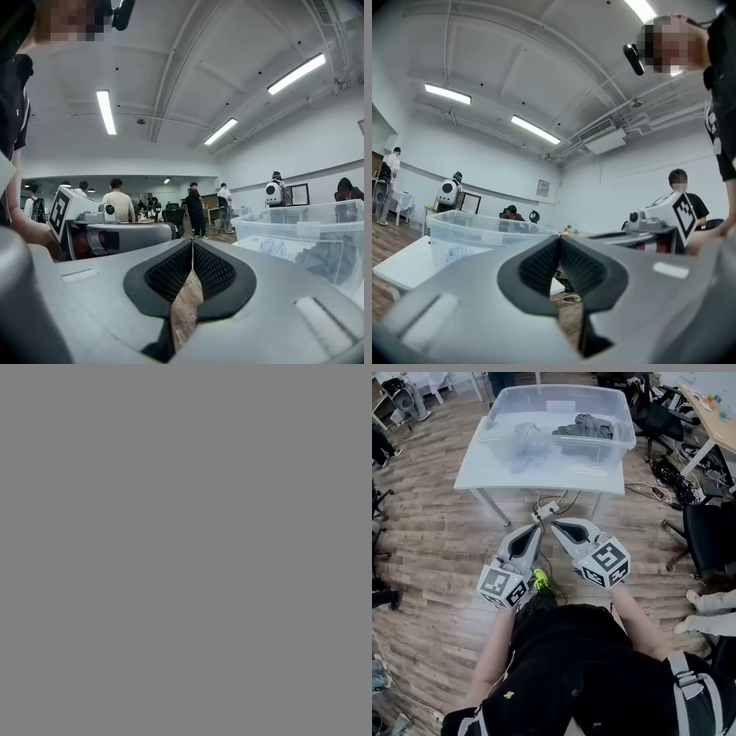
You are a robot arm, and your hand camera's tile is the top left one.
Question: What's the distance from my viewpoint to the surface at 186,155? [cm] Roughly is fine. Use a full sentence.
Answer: The distance from the camera to the surface at 186,155 is 417 cm.

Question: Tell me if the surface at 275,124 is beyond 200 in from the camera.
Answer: no

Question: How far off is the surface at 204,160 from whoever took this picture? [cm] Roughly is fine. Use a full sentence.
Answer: The surface at 204,160 has a depth from the camera of 445 cm.

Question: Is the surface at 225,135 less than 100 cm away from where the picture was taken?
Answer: no

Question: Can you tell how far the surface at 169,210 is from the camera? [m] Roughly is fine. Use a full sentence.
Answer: The surface at 169,210 is at a depth of 2.32 m.

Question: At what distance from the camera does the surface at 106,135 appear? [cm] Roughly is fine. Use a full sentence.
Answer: The surface at 106,135 has a depth from the camera of 317 cm.

